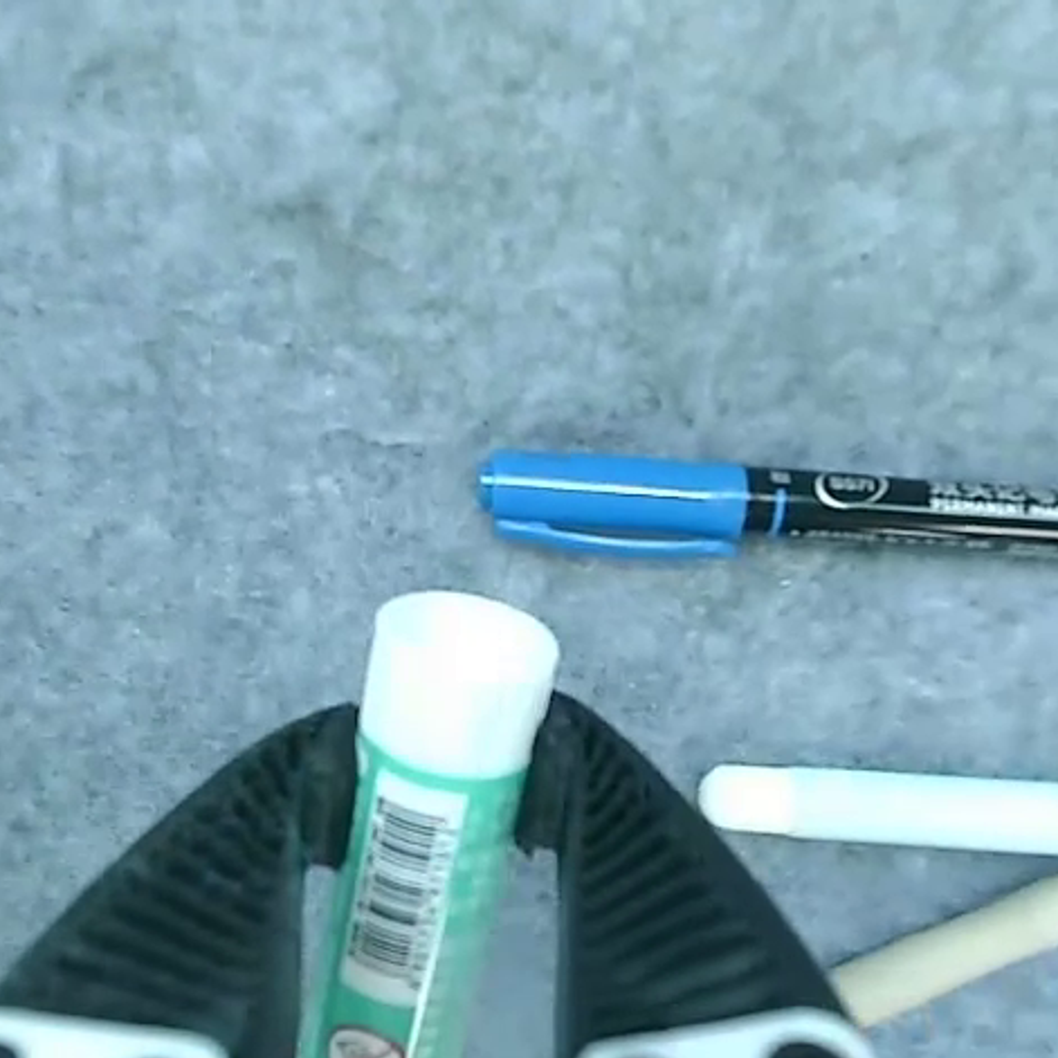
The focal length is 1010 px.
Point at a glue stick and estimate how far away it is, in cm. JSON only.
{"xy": [457, 657], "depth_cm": 11.8}
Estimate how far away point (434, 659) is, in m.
0.116
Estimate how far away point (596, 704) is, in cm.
17.3
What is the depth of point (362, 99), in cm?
14.3
